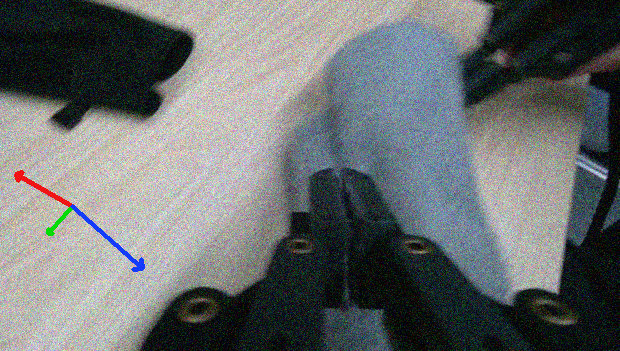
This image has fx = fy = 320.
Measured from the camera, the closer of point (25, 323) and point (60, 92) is point (25, 323).
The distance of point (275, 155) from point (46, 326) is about 0.148 meters.
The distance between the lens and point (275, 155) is 0.216 meters.
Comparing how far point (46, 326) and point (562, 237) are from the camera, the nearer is point (46, 326).
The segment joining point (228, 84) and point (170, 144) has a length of 0.066 meters.
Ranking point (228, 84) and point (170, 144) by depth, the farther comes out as point (228, 84).
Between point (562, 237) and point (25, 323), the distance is 0.321 meters.
